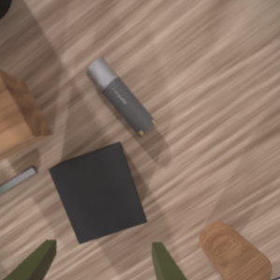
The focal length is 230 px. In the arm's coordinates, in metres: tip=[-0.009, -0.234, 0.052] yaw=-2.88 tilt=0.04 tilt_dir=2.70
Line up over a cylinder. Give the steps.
Cylinder: at (235, 257)
Spot straight below the gripper: (105, 231)
Error right in the image ≈ 0.093 m
Error up in the image ≈ -0.012 m
Image right, in the arm's axes = (cos(yaw), sin(yaw)) = (cos(-2.88), sin(-2.88)) = (-0.966, -0.259)
Image up, in the arm's axes = (-sin(yaw), cos(yaw)) = (0.259, -0.966)
Move = error right · image right + error up · image up = 0.093 · (-0.966, -0.259) + (-0.012) · (0.259, -0.966) = (-0.093, -0.012) m
New position = tip + move = (-0.009, -0.234) + (-0.093, -0.012) = (-0.102, -0.246) m
Distance to move = √((-0.093)² + (-0.012)²) = 0.094 m
Lined up before moving (within 0.02 m)? 0.094 ≥ 0.02, so no
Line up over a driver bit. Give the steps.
Driver bit: at (10, 183)
Spot straight below the gripper: (105, 231)
Error right in the image ≈ -0.083 m
Error up in the image ≈ 0.027 m
Image right, in the arm's axes = (cos(yaw), sin(yaw)) = (cos(-2.88), sin(-2.88)) = (-0.966, -0.259)
Image up, in the arm's axes = (-sin(yaw), cos(yaw)) = (0.259, -0.966)
Move = error right · image right + error up · image up = -0.083 · (-0.966, -0.259) + 0.027 · (0.259, -0.966) = (0.087, -0.005) m
New position = tip + move = (-0.009, -0.234) + (0.087, -0.005) = (0.078, -0.239) m
Distance to move = √(0.087² + (-0.005)²) = 0.087 m
Lined up before moving (within 0.02 m)? 0.087 ≥ 0.02, so no
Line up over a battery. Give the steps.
Battery: at (120, 96)
Spot straight below the gripper: (105, 231)
Error right in the image ≈ 0.009 m
Error up in the image ≈ 0.099 m
Image right, in the arm's axes = (cos(yaw), sin(yaw)) = (cos(-2.88), sin(-2.88)) = (-0.966, -0.259)
Image up, in the arm's axes = (-sin(yaw), cos(yaw)) = (0.259, -0.966)
Move = error right · image right + error up · image up = 0.009 · (-0.966, -0.259) + 0.099 · (0.259, -0.966) = (0.017, -0.098) m
New position = tip + move = (-0.009, -0.234) + (0.017, -0.098) = (0.008, -0.332) m
Distance to move = √(0.017² + (-0.098)²) = 0.099 m
Lined up before moving (within 0.02 m)? 0.099 ≥ 0.02, so no
